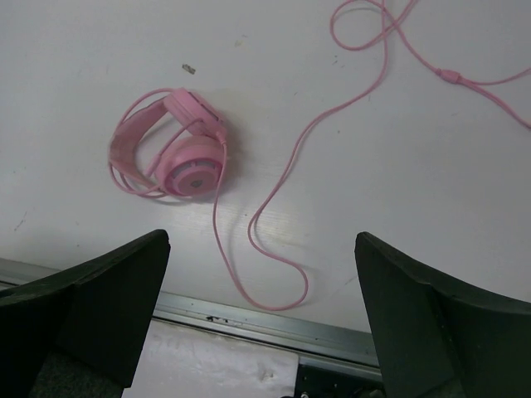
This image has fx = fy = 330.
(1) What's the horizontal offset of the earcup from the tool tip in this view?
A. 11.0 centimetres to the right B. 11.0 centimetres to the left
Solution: B
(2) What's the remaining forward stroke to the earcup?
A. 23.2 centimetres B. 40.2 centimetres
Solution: A
